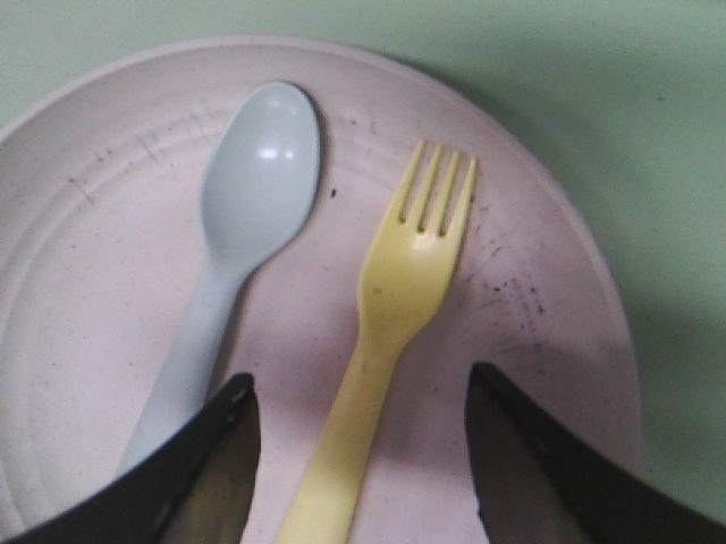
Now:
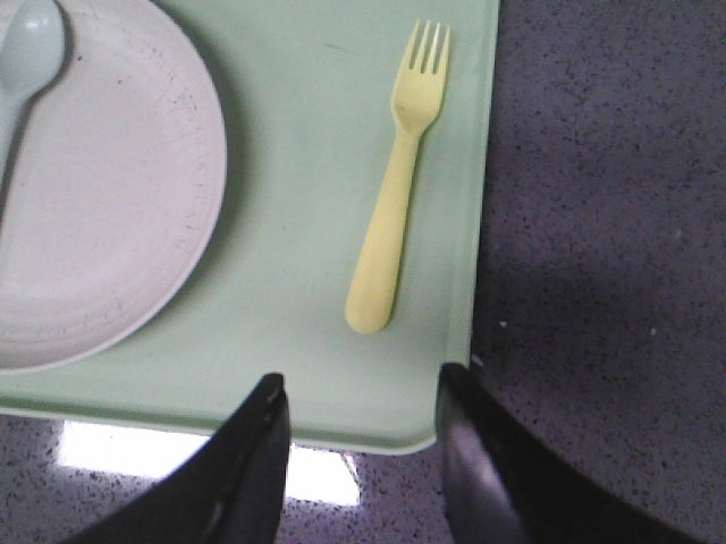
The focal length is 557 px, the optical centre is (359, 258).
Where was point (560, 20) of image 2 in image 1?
out of view
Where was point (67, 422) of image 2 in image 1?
out of view
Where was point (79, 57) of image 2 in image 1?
[334, 191]
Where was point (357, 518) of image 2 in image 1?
out of view
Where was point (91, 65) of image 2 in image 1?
[352, 207]
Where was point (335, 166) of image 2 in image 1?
out of view
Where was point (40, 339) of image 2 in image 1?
out of view
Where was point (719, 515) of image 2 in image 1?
out of view
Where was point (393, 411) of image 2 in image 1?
out of view
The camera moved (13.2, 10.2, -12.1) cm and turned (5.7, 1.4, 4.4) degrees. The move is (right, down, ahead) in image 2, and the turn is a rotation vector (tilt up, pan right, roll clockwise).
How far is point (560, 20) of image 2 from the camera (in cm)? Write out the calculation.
Same point in image 1: out of view, so can't triangulate
Estimated depth ≈ 29.8 cm
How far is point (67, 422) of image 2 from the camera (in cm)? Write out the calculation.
Same point in image 1: out of view, so can't triangulate
Estimated depth ≈ 27.5 cm
